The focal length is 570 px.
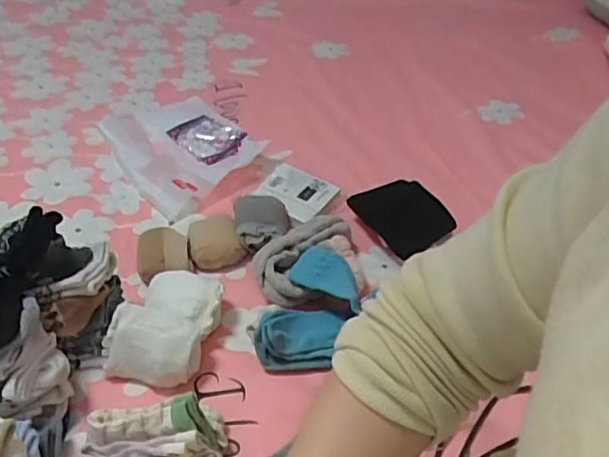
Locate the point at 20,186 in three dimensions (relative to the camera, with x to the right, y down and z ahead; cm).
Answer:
(-38.8, -5.8, 77.3)

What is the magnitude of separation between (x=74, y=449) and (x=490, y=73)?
1.050 m

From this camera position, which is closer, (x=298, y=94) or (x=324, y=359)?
(x=324, y=359)

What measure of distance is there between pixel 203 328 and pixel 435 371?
1.001 feet

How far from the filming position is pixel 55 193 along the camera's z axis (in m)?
0.782

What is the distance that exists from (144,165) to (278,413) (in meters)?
0.427

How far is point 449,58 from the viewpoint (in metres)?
1.140

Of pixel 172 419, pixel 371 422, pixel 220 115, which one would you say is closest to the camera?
pixel 371 422

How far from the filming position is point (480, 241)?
31.6 cm

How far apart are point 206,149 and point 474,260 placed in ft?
2.004

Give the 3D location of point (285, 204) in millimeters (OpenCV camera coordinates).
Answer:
(-25, -32, 751)

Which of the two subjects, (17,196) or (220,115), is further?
(220,115)

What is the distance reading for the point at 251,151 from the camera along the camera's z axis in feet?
2.722

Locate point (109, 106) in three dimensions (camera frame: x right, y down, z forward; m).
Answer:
(-0.316, -0.197, 0.918)

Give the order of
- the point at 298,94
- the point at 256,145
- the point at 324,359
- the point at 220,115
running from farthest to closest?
the point at 298,94
the point at 220,115
the point at 256,145
the point at 324,359

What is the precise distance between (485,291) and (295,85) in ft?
2.875

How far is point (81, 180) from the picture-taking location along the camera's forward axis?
799mm

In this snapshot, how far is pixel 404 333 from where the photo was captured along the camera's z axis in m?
0.348

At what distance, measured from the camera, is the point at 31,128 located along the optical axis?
852 millimetres

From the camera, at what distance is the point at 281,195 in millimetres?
778

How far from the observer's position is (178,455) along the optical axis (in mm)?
458

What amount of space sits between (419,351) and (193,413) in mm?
229

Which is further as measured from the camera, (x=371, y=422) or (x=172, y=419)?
(x=172, y=419)
